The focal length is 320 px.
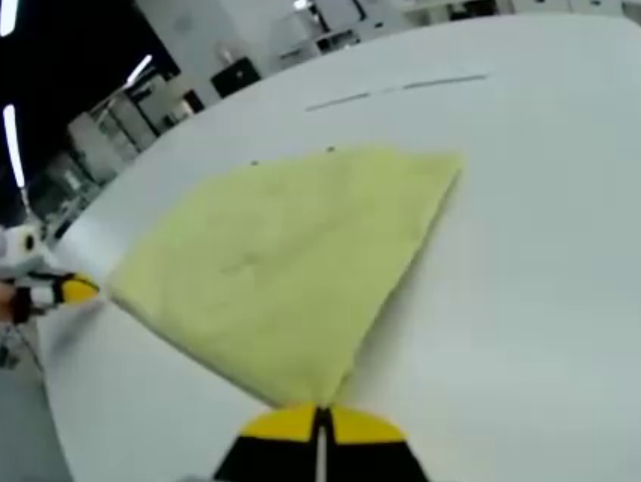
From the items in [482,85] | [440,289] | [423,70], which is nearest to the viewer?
[440,289]

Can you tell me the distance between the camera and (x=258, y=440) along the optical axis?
76mm

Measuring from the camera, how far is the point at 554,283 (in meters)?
0.113

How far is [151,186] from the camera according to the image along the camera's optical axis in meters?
0.657

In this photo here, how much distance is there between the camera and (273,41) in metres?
2.407

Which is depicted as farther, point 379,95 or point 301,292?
point 379,95

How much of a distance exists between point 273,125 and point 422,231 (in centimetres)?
41.6

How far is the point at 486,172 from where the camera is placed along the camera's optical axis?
0.191m

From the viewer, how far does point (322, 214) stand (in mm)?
210

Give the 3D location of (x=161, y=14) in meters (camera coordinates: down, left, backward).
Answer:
(-2.259, 1.542, -2.227)

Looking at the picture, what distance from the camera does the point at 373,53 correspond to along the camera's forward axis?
0.662 metres

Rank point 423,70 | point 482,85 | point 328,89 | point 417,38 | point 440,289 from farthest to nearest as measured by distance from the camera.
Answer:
1. point 417,38
2. point 328,89
3. point 423,70
4. point 482,85
5. point 440,289

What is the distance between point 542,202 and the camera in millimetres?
150

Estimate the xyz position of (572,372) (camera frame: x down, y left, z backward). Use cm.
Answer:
(4.8, -9.5, -8.3)

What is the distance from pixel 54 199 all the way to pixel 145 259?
18.120ft

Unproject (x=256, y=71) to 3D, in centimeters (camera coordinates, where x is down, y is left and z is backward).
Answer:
(-143.6, 53.3, -236.1)

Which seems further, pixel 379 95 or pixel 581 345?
pixel 379 95

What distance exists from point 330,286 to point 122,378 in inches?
7.71

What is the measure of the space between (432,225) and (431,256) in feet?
0.086

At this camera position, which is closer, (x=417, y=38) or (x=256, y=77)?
(x=417, y=38)

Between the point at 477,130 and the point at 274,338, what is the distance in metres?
0.232

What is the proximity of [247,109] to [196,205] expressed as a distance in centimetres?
50.7

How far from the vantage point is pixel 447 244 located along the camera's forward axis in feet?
0.527
